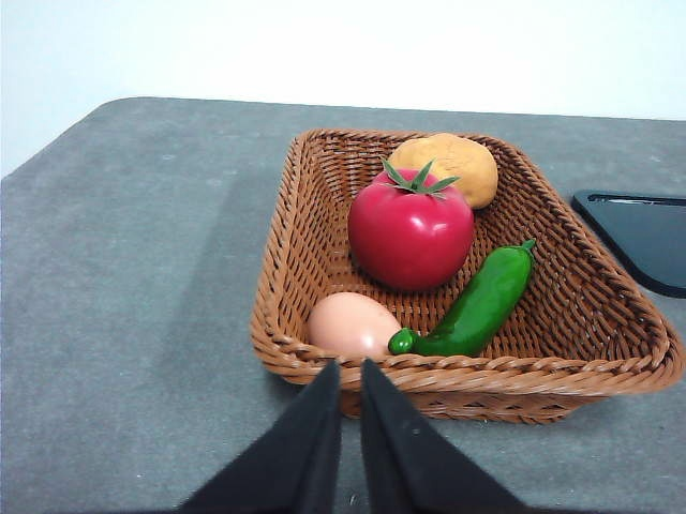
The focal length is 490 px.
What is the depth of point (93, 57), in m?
0.659
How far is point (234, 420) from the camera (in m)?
0.249
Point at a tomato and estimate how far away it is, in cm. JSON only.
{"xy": [409, 229], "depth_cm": 29.0}
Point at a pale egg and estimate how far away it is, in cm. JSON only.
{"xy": [353, 324], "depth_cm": 24.1}
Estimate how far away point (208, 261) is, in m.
0.365
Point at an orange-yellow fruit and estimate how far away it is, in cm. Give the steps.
Position in the image: (452, 165)
Edges: (408, 140), (496, 186)
Apparent size = sqrt((496 - 408)**2 + (186 - 140)**2) = 99 px
True size ~ 8.1 cm
Depth = focal length * true size / apparent size = 490 * 8.1 / 99 = 40.1 cm
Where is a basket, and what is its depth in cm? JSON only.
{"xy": [291, 237], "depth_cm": 28.5}
